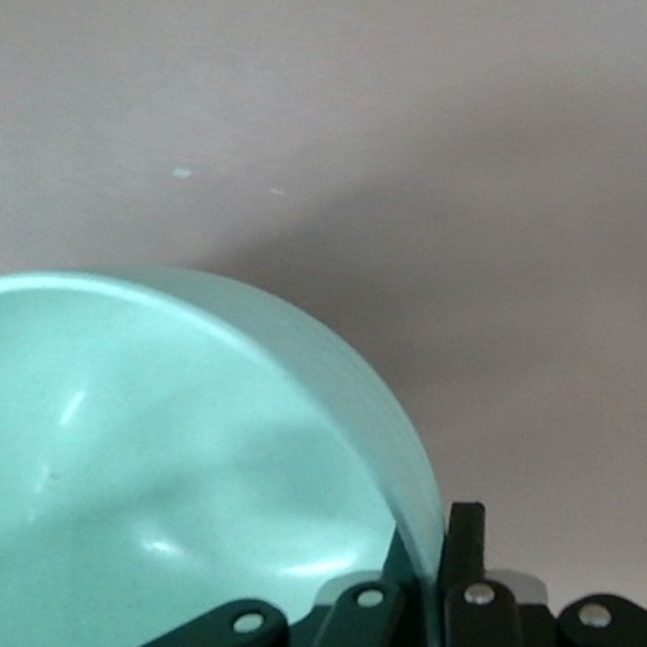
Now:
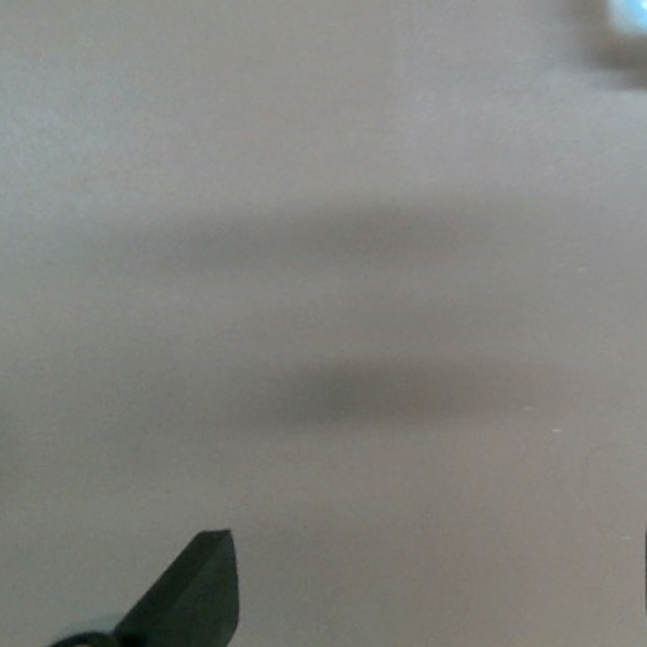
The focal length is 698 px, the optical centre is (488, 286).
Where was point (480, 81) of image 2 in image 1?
out of view
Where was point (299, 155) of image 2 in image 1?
out of view
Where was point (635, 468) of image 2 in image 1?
out of view
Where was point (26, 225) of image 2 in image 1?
[351, 144]
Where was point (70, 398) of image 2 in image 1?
[428, 316]
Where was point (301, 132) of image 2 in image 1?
out of view
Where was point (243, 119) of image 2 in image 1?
out of view
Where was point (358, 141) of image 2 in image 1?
out of view
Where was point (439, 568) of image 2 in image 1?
out of view
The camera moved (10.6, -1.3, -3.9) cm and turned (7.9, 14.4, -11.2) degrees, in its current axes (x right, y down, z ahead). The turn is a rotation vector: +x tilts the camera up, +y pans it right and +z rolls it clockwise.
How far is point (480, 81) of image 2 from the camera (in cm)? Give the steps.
Same point in image 1: out of view, so can't triangulate
Depth by eye: about 35.6 cm
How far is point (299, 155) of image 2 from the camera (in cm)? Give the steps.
Same point in image 1: out of view, so can't triangulate
Depth by eye: about 36.7 cm
